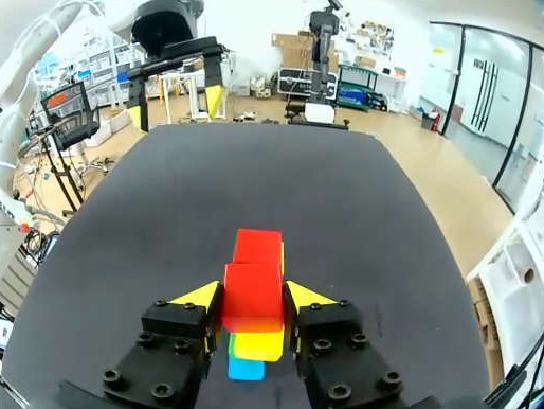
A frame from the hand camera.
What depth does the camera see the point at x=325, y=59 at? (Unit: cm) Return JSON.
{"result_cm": 195.4}

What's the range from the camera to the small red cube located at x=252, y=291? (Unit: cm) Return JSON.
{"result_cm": 10.2}

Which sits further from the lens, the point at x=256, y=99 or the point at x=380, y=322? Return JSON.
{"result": "point at x=256, y=99"}

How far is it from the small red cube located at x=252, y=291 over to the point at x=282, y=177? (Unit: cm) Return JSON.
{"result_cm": 32.3}

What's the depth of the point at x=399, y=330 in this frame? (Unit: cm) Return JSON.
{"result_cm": 19.9}

